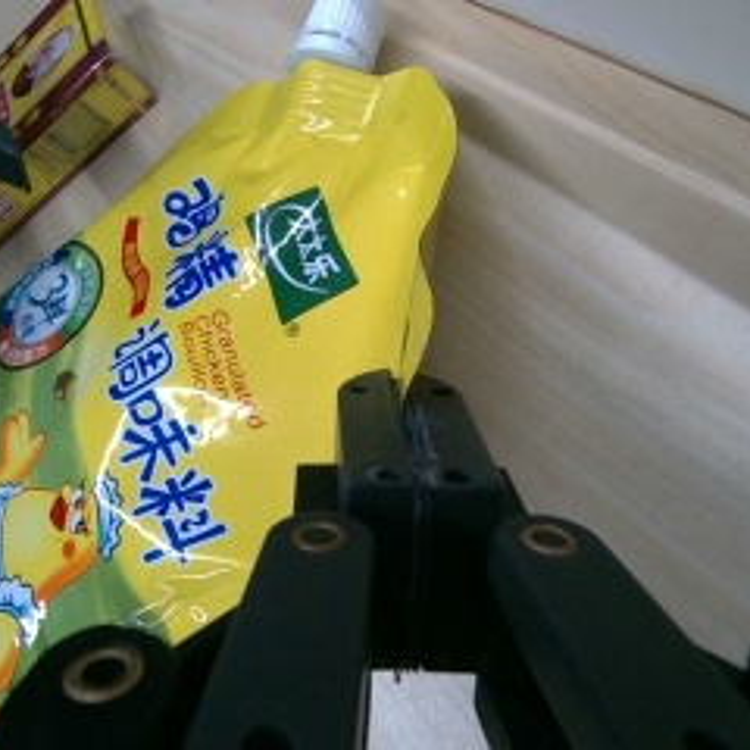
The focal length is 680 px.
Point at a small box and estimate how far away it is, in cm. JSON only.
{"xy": [60, 85], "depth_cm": 22.7}
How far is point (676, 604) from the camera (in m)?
0.110
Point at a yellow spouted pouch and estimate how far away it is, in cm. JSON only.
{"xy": [123, 417], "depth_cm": 16.0}
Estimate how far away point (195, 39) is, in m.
0.237
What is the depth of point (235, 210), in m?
0.170
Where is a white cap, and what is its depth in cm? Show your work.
Position in the image: (342, 35)
Endpoints: (302, 33), (383, 36)
Apparent span = √((383 - 302)² + (36 - 33)²) = 81 px
Physical span ≈ 2.2 cm
Depth = focal length × physical span / apparent span = 680 × 2.2 / 81 = 18.5 cm
